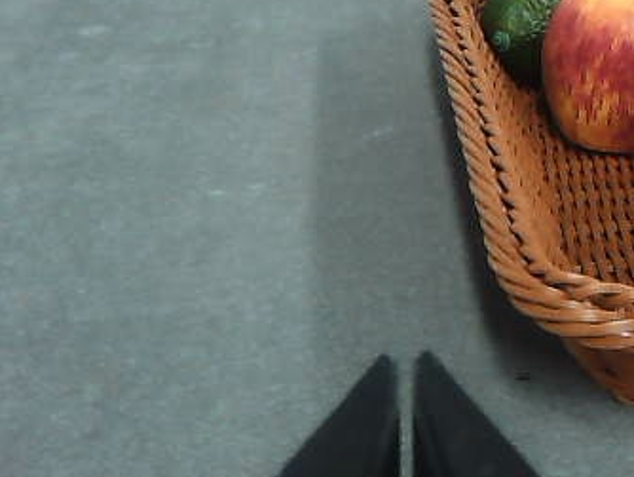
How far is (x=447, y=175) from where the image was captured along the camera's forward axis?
0.367 metres

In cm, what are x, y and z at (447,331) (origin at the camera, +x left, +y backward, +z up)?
(-4.4, -29.3, -3.2)

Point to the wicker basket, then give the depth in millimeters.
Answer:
(545, 265), 220 millimeters

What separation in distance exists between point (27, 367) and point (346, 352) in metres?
0.106

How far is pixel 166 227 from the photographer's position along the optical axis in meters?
0.360

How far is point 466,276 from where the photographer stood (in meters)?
0.314

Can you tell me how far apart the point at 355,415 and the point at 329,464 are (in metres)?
0.012

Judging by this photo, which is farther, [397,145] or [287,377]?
[397,145]

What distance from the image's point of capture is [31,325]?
32.1 cm

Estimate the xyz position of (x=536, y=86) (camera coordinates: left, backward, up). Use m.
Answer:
(-0.101, -0.387, 0.070)

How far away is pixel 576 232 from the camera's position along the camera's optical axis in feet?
1.020

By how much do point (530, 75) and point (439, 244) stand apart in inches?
4.10

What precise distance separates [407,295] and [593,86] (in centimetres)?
10.8

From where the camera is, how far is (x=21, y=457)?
27.5 cm

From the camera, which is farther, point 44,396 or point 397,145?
point 397,145

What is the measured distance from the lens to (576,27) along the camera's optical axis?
1.041ft

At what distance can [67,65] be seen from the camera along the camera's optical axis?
491 mm

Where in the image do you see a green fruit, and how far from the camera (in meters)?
[536,4], 0.367 meters

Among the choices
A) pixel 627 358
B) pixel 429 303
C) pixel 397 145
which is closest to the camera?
pixel 627 358

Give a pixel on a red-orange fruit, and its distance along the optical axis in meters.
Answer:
[631,59], 0.306 meters
